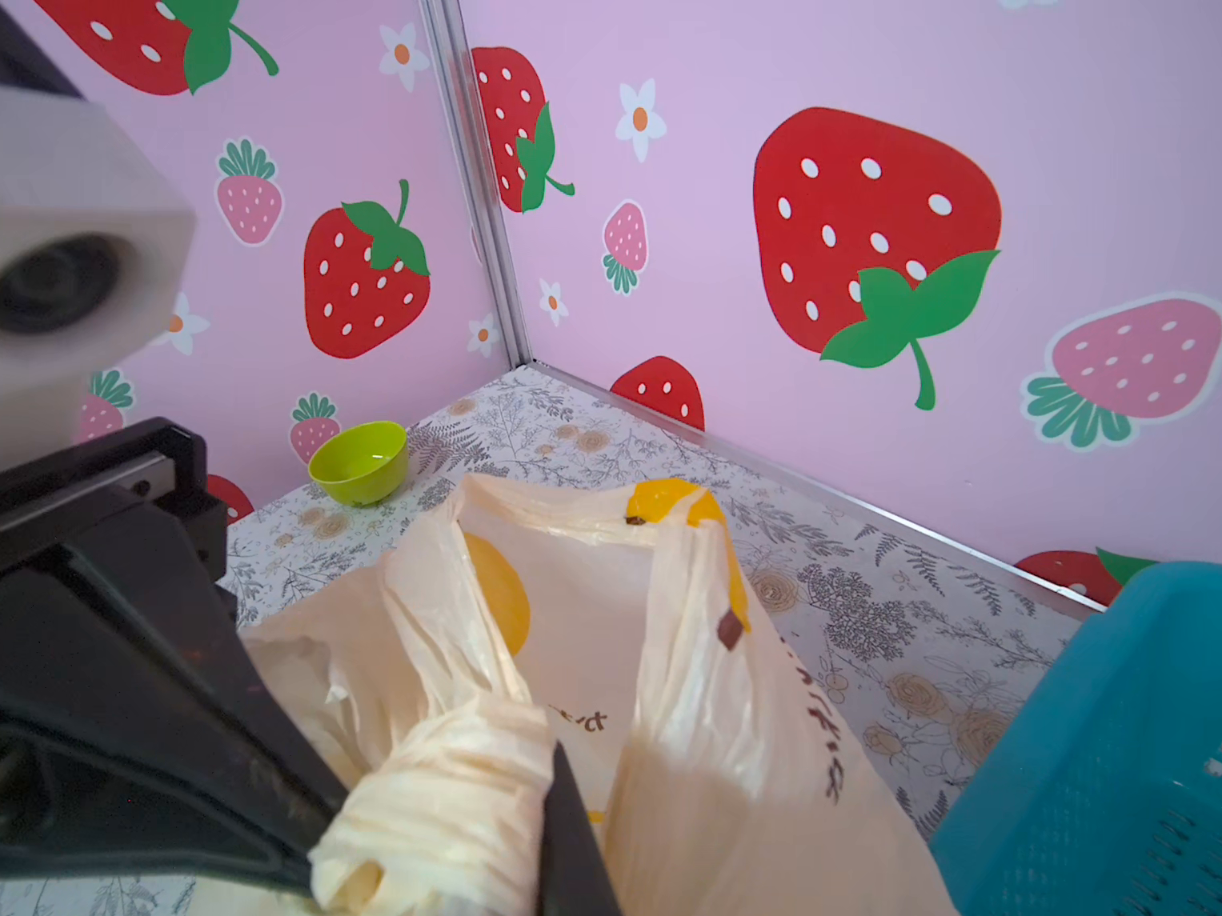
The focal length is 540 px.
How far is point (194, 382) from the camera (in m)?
0.631
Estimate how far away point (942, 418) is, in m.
0.402
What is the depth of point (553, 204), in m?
0.655
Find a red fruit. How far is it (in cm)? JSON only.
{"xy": [362, 265], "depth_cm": 69.5}
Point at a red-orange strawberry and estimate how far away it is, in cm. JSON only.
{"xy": [517, 111], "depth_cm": 63.3}
